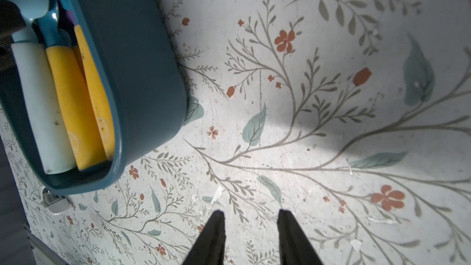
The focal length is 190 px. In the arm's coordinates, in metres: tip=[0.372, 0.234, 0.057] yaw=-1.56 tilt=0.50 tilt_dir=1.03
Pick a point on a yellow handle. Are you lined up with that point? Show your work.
Yellow handle: at (72, 92)
Spot straight below the gripper: (283, 173)
Gap right in the picture ≈ -0.167 m
Gap up in the picture ≈ 0.052 m
Picture right, in the arm's axes = (cos(yaw), sin(yaw)) = (cos(-1.56), sin(-1.56)) = (0.011, -1.000)
Picture up, in the arm's axes = (-sin(yaw), cos(yaw)) = (1.000, 0.011)
Move = gap right × picture right + gap up × picture up = -0.167 × (0.011, -1.000) + 0.052 × (1.000, 0.011) = (0.050, 0.168) m
New position = tip + move = (0.372, 0.234) + (0.050, 0.168) = (0.422, 0.402) m
Length of the move = √(0.050² + 0.168²) = 0.175 m
Lined up (within 0.02 m)? 0.175 ≥ 0.02, so no
